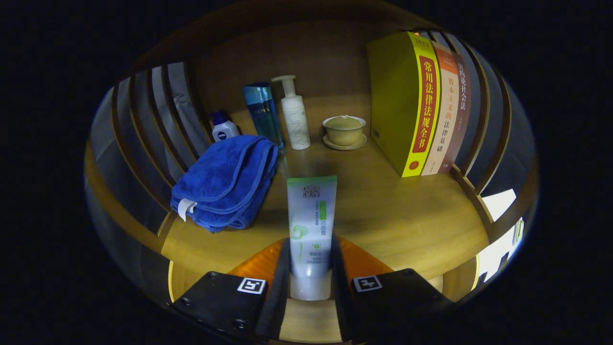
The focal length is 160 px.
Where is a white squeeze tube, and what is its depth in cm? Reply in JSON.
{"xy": [309, 248], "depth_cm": 12.0}
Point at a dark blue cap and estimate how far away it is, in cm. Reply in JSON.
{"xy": [256, 91], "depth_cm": 25.6}
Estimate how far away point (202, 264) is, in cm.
16.2
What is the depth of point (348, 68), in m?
0.26
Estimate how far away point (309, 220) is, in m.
0.12
